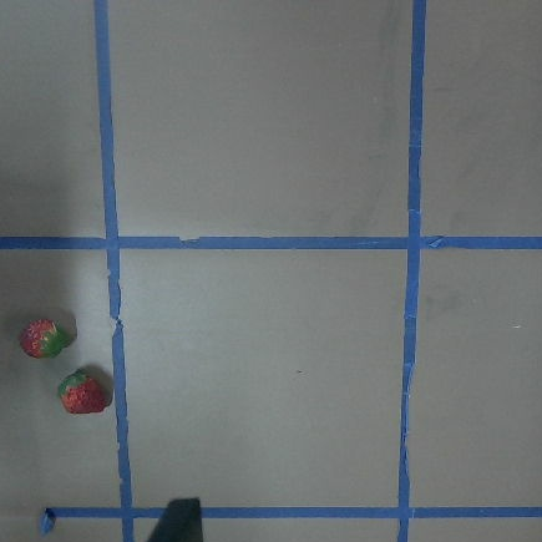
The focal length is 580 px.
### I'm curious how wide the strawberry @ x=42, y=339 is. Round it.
The breadth of the strawberry @ x=42, y=339 is about 3 centimetres.

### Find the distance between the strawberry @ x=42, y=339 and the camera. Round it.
The distance between the lens and the strawberry @ x=42, y=339 is 45 centimetres.

